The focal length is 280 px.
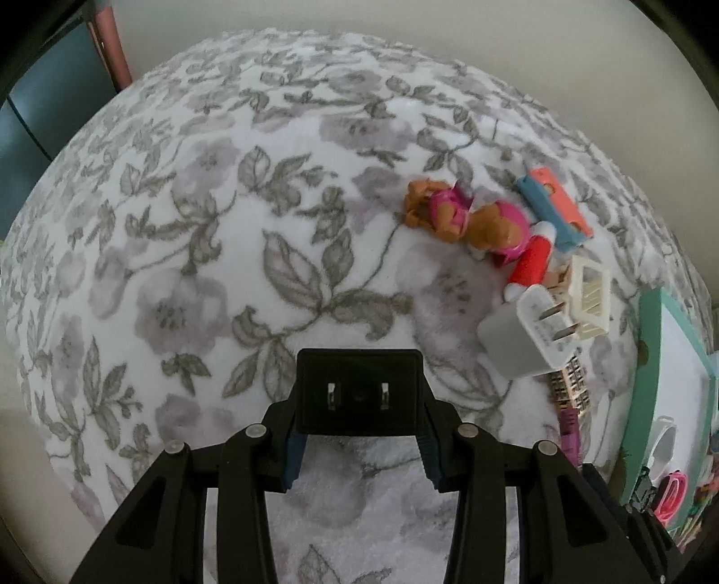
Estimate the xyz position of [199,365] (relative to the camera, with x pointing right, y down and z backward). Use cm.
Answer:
(-8.8, 3.1, -13.3)

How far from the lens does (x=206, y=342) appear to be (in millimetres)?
137

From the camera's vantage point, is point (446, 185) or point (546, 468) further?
point (446, 185)

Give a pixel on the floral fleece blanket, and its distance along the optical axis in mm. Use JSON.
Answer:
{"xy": [225, 252], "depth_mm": 154}

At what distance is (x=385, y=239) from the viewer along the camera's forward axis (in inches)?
6.36

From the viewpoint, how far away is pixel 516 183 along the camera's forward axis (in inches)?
7.08

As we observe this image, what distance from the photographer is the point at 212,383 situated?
131mm

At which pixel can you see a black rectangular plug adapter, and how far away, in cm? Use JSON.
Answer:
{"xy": [360, 391], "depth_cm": 8.5}

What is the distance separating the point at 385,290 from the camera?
15.2 centimetres

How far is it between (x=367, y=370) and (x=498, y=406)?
9.7cm

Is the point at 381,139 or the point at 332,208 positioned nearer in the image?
the point at 332,208

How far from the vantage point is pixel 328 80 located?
22.3 cm

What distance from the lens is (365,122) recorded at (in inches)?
7.25

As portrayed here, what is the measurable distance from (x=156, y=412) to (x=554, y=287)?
259 millimetres

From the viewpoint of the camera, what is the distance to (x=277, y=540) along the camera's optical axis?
107 millimetres

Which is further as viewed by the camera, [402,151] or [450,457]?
[402,151]

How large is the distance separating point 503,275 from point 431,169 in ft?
0.309

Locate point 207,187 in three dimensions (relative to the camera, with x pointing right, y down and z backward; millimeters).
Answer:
(-112, -90, -169)

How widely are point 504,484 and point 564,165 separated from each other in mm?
283
